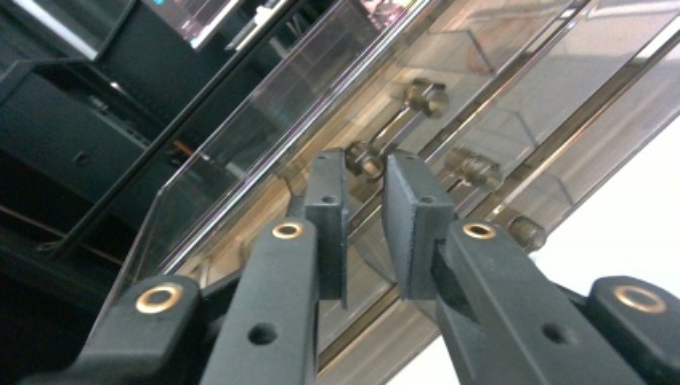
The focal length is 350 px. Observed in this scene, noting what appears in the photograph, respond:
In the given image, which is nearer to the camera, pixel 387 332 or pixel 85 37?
pixel 387 332

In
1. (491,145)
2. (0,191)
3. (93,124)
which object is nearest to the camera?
(491,145)

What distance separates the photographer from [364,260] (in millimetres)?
115

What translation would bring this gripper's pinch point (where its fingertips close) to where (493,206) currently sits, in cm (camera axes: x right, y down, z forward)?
(4.2, 0.3, 0.7)

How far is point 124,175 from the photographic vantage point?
1.010 meters

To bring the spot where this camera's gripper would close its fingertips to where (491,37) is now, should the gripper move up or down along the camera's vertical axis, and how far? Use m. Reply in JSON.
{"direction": "up", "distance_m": 0.049}

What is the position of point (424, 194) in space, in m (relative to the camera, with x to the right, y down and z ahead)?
(0.019, 0.000, 0.080)

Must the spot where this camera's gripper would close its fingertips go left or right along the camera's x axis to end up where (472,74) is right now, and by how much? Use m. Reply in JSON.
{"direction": "right", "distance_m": 0.031}

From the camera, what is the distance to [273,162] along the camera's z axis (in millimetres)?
100

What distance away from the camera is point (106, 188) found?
3.900ft

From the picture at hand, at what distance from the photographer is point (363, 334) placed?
13.3 centimetres

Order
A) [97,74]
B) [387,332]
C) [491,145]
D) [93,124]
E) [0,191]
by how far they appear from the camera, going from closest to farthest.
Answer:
[491,145] < [387,332] < [0,191] < [93,124] < [97,74]

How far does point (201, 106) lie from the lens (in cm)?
98.0

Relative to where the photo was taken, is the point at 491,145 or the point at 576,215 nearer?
the point at 491,145

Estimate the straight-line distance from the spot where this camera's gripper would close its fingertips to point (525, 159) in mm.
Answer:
58

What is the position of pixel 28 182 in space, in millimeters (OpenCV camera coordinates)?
(-953, -33, 1055)

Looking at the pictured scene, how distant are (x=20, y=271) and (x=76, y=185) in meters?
0.336

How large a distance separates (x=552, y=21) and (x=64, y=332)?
1254mm

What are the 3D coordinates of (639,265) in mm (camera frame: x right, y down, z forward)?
(99, 24, 115)

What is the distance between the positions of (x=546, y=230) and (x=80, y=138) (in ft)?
4.538

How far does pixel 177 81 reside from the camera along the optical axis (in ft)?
5.167

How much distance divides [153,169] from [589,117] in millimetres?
1313

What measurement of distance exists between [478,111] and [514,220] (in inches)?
1.75

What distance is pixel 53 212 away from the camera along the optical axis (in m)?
1.055

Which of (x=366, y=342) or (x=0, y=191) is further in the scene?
(x=0, y=191)

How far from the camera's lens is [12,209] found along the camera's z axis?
0.973 meters

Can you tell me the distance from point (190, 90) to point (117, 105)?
13.13 inches
